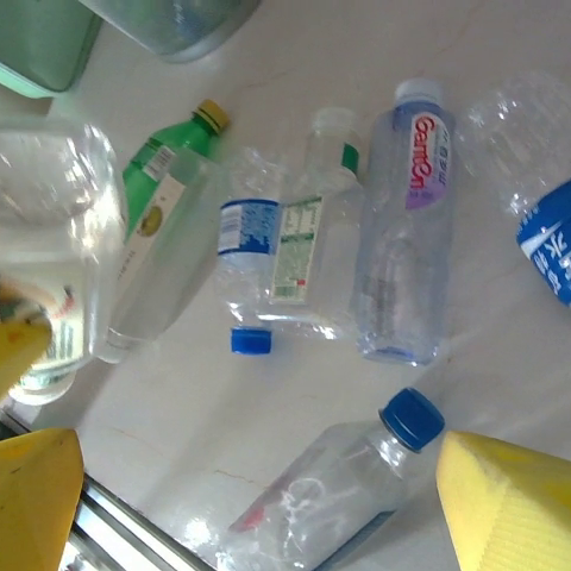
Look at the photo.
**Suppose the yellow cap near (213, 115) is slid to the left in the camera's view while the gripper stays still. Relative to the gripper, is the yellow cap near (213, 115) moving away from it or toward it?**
away from it

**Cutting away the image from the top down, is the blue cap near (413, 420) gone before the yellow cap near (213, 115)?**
no

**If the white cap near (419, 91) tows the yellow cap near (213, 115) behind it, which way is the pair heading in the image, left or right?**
right

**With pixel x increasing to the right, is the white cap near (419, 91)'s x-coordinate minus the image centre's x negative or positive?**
positive

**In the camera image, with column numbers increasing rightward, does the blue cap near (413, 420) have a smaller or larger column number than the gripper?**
larger

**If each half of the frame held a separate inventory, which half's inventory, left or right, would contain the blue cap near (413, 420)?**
right

